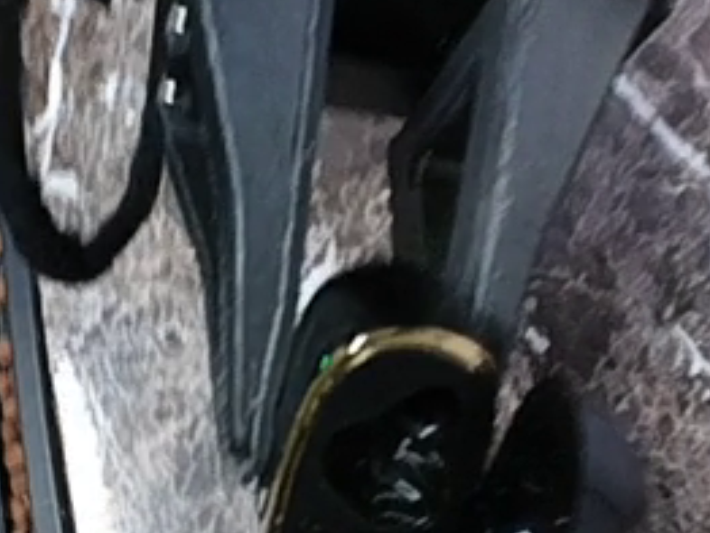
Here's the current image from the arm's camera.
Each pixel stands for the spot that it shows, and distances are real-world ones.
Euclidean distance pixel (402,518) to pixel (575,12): 7.1cm.
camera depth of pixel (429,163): 14.6cm.
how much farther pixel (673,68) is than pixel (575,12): 17.9cm.
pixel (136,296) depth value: 27.0cm.
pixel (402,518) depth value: 10.6cm.
